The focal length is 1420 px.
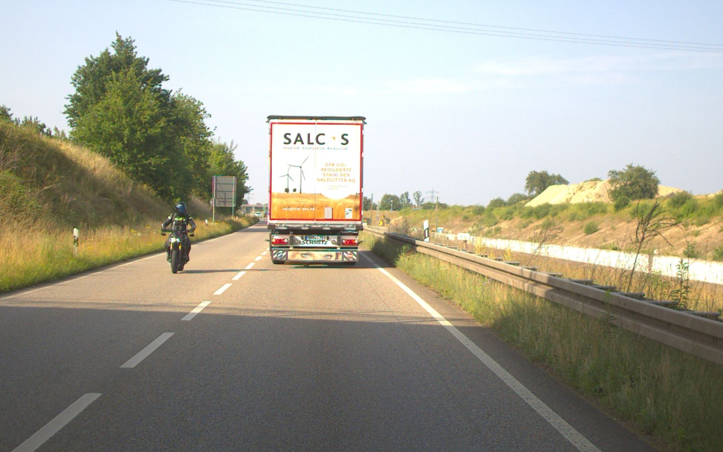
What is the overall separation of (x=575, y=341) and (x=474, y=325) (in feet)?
17.7

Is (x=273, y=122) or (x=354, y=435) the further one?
(x=273, y=122)

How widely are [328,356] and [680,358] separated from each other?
460 cm

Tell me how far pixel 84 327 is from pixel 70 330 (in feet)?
1.56

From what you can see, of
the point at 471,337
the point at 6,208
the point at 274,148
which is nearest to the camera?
the point at 471,337

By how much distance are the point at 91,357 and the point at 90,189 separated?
57.6 metres

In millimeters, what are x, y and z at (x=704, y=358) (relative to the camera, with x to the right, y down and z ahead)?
(2386, 917, 9895)

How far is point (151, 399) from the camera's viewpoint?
11589 millimetres

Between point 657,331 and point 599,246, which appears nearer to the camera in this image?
point 657,331

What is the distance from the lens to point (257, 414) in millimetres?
10853

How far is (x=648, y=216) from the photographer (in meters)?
16.3

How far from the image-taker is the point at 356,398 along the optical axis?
11.8 meters

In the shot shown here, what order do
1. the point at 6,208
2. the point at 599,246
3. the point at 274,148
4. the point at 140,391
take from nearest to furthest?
the point at 140,391 < the point at 599,246 < the point at 274,148 < the point at 6,208

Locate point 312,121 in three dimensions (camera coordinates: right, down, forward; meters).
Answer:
(-1.28, -2.71, 37.03)

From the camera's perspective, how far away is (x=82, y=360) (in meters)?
14.5

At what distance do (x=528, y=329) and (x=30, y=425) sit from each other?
775cm

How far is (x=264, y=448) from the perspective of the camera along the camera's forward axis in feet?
30.4

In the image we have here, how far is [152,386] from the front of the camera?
12358 millimetres

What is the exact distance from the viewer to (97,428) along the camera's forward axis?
9948 mm

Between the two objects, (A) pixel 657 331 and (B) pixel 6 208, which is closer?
(A) pixel 657 331

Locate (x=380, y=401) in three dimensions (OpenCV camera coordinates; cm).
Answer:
(15, 143, 1163)

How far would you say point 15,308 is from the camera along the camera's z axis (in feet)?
73.4

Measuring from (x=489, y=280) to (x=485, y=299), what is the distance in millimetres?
4474
